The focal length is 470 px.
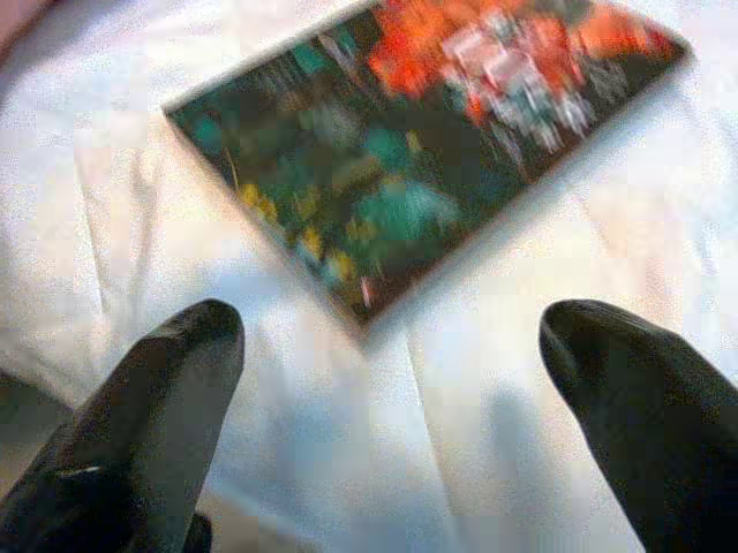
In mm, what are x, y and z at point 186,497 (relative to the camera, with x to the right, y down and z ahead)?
(-29, 36, 72)

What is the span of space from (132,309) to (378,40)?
161 millimetres

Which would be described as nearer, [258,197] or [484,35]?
[258,197]

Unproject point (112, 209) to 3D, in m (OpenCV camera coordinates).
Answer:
(-0.105, -0.026, 0.190)

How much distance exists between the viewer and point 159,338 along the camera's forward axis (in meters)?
0.076

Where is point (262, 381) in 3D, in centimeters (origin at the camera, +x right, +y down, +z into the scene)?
(-3.6, 3.8, 16.0)

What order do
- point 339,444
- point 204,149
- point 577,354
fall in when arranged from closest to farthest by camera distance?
point 577,354, point 339,444, point 204,149

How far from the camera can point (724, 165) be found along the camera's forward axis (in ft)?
0.609

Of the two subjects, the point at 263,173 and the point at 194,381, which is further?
the point at 263,173

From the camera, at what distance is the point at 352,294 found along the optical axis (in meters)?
0.152

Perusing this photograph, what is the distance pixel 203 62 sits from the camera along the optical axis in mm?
219

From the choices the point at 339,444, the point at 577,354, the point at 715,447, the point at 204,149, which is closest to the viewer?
the point at 715,447

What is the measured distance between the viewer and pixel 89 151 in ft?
0.652

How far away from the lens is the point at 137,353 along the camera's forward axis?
7.2cm

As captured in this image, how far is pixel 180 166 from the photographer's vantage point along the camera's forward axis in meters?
0.193

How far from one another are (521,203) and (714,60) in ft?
0.444

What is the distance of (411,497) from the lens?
0.147 metres

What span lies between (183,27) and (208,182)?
3.94 inches

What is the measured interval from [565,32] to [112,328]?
0.233 metres

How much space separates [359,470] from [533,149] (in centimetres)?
13.5

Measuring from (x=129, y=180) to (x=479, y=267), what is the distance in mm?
147

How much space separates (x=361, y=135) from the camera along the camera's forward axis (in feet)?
0.617
